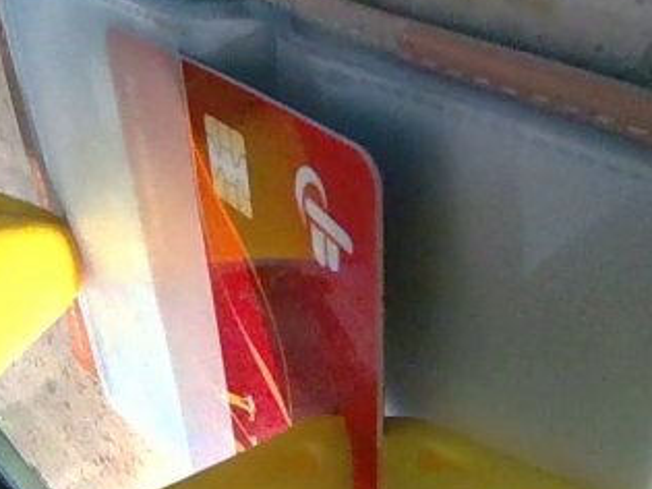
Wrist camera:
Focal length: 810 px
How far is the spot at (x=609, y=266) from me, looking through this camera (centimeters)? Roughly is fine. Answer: 7 cm
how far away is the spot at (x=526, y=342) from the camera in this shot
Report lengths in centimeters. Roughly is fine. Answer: 8 cm
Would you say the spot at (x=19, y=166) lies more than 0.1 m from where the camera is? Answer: yes
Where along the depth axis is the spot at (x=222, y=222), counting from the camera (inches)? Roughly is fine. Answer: 4 in
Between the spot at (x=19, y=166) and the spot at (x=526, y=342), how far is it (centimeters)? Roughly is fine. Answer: 15 cm
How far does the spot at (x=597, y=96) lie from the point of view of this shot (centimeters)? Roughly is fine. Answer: 6 cm
